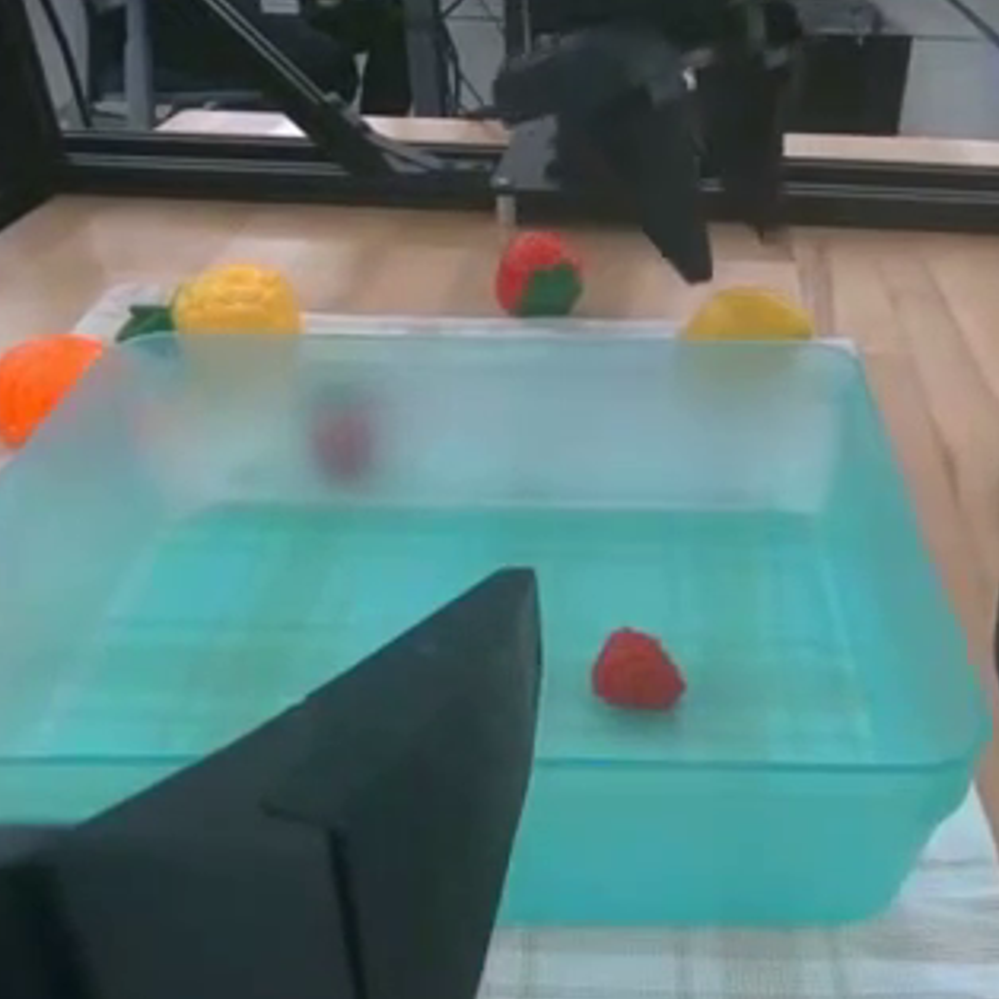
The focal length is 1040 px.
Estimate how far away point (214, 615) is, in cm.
33.8
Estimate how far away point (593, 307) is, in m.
0.546
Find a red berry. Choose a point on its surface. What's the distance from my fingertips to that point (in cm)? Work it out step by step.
Where the fingertips would meet: at (756, 648), depth ≈ 10.9 cm
Red berry: at (637, 679), depth ≈ 29.9 cm
Ahead = object depth - fingertip depth = 29.9 - 10.9 = 19.0 cm
Right of the fingertips ≈ -1.6 cm
Down from the fingertips ≈ 4.1 cm
Total distance = √(ahead² + right² + down²) = √(19.0² + (-1.6)² + 4.1²) = 19.5 cm
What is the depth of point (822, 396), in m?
0.368
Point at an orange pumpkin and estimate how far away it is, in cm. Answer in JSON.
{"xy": [42, 364], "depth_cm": 39.5}
